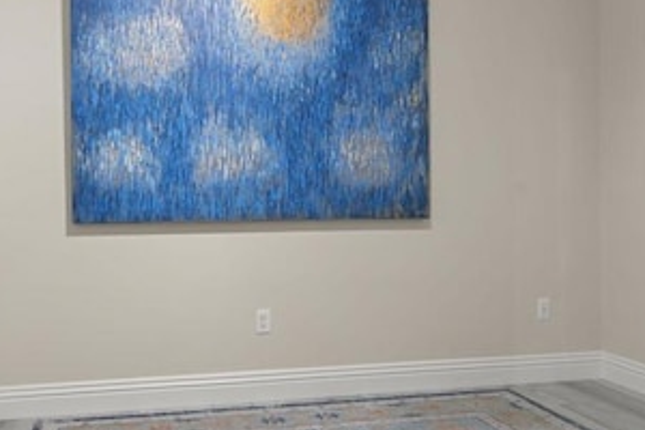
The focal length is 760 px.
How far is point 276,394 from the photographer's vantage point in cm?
385

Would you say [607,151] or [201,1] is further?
[607,151]

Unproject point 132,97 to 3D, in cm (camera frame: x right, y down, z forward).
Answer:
(-91, -56, 352)

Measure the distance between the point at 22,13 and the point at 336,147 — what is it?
64.8 inches

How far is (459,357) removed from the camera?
4159 millimetres

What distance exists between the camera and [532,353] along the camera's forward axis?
4286 mm

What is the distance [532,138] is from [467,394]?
1.43m

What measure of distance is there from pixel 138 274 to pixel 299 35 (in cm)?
143

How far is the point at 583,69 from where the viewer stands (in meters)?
4.32

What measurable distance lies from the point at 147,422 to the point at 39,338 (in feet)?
2.12

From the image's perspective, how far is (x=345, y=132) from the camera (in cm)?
387

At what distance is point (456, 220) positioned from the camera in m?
4.13

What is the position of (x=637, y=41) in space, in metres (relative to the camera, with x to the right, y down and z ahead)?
(1.65, -0.92, 4.03)

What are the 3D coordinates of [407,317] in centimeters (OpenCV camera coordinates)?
(44, 54, 407)

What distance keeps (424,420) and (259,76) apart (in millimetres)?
1815

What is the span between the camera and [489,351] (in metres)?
4.22

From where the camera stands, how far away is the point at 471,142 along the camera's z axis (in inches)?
163

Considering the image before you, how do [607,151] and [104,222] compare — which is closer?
[104,222]

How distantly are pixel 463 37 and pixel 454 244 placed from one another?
112cm

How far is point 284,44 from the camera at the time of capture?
374cm
